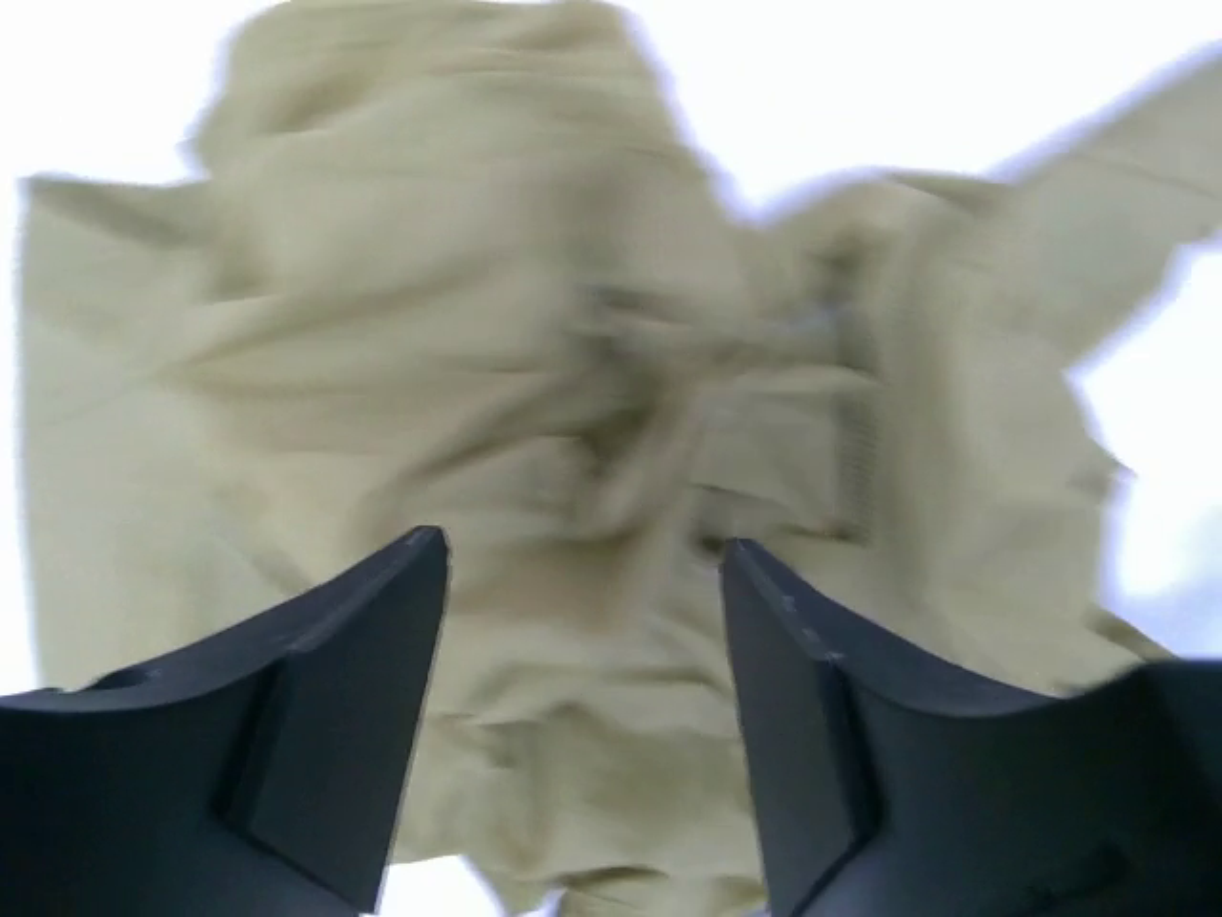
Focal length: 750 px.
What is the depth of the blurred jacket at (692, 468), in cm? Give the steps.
Actual size ~ 37.3 cm
Edges: (26, 408), (1106, 506)
Apparent size = sqrt((1106 - 26)**2 + (506 - 408)**2) = 1084 px
Depth = focal length * actual size / apparent size = 750 * 37.3 / 1084 = 25.8 cm
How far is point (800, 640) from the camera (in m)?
0.09
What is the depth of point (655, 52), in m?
0.27
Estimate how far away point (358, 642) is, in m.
0.10
